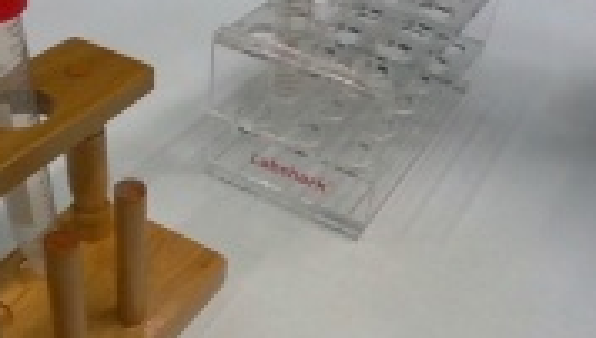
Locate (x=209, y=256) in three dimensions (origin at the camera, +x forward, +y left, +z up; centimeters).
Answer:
(27.3, 3.4, -3.3)

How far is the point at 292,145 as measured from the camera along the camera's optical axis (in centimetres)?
31.5

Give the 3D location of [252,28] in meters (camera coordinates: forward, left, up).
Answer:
(0.307, 0.020, 0.058)

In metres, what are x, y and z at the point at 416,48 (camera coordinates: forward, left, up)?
(0.314, -0.049, 0.050)

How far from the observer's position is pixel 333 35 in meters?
0.314

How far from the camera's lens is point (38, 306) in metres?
0.243

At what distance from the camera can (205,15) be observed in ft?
1.536

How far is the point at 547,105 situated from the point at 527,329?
180 mm

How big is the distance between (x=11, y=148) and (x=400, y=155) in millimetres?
213

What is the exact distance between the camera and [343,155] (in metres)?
0.312

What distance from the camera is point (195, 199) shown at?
0.324m

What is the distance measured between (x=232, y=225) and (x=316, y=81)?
7.2cm

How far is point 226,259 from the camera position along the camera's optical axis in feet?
0.900

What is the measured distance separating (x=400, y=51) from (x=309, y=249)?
0.091 meters

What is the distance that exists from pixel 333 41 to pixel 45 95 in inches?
5.13

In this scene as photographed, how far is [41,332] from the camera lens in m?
0.234

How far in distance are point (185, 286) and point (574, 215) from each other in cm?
19.1

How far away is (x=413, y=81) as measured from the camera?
29.3 centimetres
